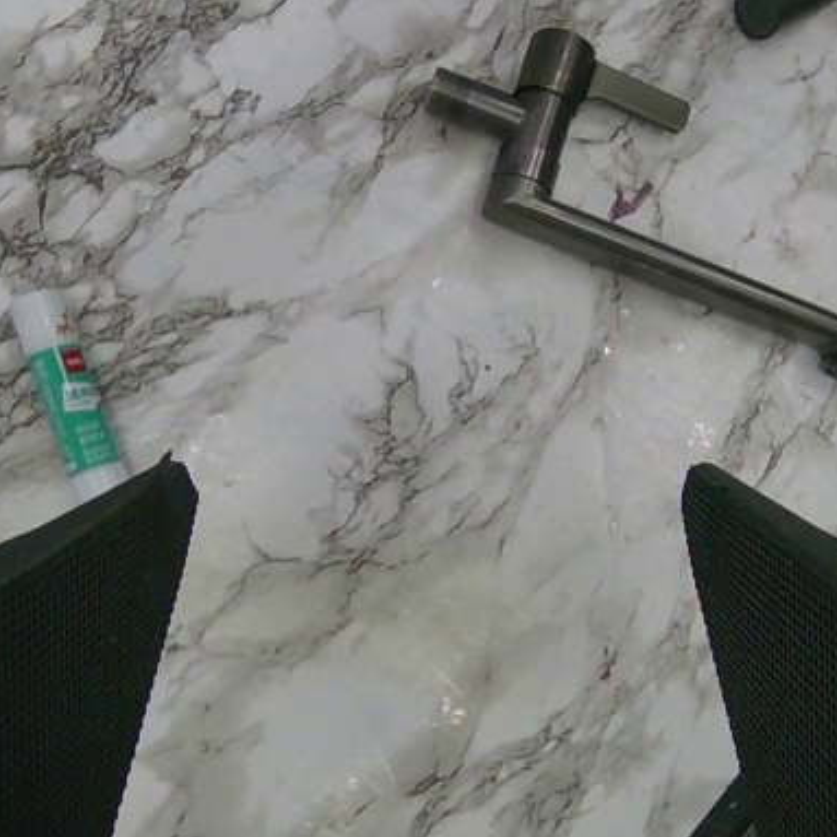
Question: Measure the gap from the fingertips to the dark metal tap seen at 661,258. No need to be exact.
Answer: 9 in

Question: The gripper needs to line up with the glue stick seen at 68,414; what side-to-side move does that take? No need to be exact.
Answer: 6 in to the left

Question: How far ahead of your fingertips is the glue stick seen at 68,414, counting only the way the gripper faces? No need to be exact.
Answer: 4 in

